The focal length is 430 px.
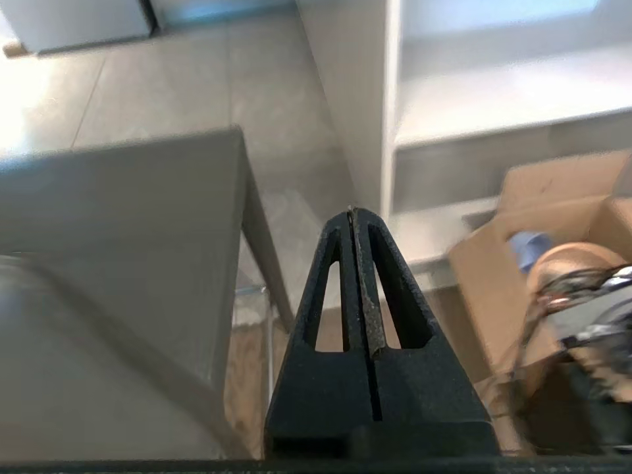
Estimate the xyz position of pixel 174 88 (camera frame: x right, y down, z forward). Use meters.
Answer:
(-0.616, -0.649, 1.852)

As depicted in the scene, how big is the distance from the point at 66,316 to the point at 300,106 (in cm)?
157.6

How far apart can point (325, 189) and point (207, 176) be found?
82.9 centimetres

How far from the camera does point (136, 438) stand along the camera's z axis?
28.7cm

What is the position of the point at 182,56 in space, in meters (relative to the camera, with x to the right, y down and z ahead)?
(-0.646, -0.870, 2.045)

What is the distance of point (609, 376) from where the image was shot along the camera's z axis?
0.613 m

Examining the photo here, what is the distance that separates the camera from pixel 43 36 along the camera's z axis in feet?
7.027

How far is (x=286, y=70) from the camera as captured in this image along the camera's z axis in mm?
1857

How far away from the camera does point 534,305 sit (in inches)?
30.01

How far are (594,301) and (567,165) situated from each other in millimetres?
266

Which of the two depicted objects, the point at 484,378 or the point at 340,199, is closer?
the point at 484,378

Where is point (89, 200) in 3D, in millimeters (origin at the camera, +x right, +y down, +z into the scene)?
(-273, -44, 512)

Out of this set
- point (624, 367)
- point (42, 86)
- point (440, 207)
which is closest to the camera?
point (624, 367)

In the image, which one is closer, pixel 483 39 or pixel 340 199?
pixel 483 39

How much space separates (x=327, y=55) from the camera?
52.86 inches

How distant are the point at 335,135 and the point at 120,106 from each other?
0.959 meters

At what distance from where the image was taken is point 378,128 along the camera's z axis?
2.479 feet

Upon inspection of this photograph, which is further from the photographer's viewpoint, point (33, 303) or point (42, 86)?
point (42, 86)

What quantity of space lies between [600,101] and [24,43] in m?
2.563

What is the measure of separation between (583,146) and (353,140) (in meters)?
0.593

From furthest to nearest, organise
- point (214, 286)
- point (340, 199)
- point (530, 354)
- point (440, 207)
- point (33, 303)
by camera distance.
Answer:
point (340, 199), point (440, 207), point (530, 354), point (214, 286), point (33, 303)

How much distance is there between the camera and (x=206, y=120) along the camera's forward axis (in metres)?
1.664

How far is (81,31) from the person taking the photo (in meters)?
2.134
